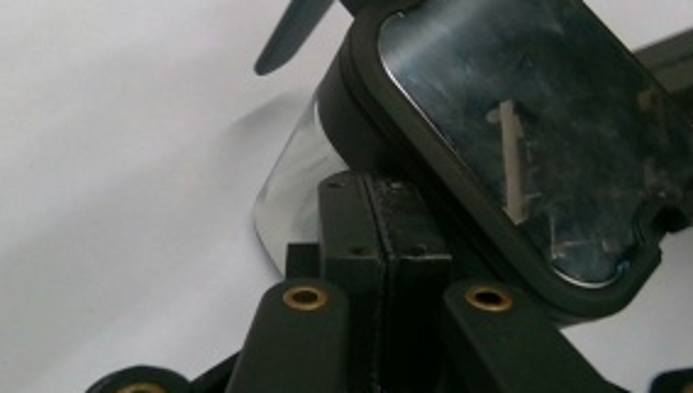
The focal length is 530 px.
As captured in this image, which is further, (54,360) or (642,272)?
(54,360)

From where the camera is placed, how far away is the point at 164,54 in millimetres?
186

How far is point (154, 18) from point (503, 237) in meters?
0.155

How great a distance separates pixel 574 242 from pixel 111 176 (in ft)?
0.424

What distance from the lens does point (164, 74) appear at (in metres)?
0.182

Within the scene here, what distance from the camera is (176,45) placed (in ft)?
0.623

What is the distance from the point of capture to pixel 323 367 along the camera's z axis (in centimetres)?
6.1

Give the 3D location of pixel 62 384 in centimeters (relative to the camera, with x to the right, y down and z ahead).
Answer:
(-7.3, 4.8, 13.0)

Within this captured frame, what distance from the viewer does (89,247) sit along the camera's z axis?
0.147 m

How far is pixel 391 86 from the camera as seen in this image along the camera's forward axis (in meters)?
0.104

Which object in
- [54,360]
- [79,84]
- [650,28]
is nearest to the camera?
[54,360]

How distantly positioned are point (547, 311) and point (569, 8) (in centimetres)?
7.2

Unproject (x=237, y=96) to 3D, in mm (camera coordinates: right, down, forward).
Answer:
(-39, -36, 190)

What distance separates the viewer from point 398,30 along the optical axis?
111 millimetres

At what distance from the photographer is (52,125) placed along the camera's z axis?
159 mm

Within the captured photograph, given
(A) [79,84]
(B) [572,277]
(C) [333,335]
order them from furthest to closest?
(A) [79,84]
(B) [572,277]
(C) [333,335]

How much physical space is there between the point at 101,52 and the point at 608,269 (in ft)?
0.542

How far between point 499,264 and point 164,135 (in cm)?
11.9

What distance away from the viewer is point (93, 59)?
0.175 metres

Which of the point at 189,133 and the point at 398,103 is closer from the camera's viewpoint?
the point at 398,103

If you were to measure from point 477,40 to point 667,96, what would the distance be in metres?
0.046

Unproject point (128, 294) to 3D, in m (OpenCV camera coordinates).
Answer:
(-0.062, 0.028, 0.146)

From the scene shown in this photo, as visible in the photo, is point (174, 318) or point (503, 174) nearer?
point (503, 174)
